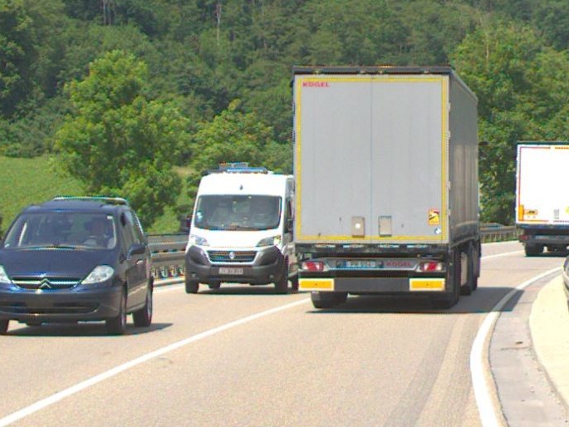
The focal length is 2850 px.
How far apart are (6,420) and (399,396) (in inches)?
164

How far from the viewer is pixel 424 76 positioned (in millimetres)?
45055

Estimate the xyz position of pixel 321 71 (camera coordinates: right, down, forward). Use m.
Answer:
(0.59, -2.24, 45.34)

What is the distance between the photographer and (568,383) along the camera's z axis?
83.0ft

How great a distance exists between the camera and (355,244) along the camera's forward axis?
4528 cm

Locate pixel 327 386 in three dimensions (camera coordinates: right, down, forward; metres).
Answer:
(0.38, 1.52, 25.09)

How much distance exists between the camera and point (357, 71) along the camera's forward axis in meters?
45.3

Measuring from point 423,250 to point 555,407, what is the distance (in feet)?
87.3

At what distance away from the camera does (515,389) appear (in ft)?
81.4

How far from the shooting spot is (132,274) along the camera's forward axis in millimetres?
38101

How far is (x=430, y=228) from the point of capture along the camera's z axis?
44937mm

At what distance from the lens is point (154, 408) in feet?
71.8

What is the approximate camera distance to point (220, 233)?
58.4 m

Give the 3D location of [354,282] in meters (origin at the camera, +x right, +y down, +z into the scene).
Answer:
(1.10, 1.08, 45.07)
